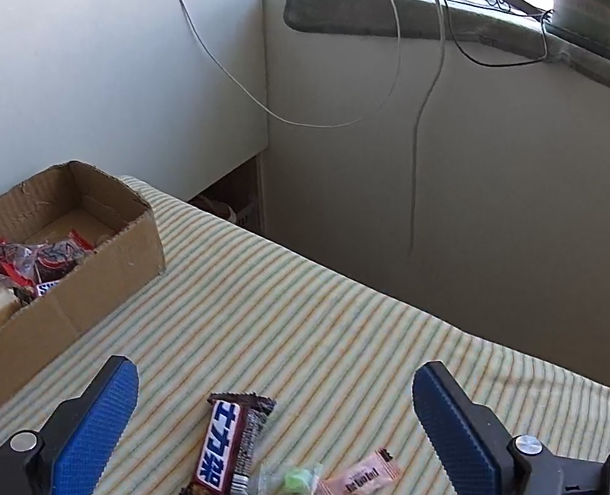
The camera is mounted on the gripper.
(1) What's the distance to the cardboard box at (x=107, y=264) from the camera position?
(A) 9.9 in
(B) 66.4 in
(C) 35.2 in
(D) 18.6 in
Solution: A
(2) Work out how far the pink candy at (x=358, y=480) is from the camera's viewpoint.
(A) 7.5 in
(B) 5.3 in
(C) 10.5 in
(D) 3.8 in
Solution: A
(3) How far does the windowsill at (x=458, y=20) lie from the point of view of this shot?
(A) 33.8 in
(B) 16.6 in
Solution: B
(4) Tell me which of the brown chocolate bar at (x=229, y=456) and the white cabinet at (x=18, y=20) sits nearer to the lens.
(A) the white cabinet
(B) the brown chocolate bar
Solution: B
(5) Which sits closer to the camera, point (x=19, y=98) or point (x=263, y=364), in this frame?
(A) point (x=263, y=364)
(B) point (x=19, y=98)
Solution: A
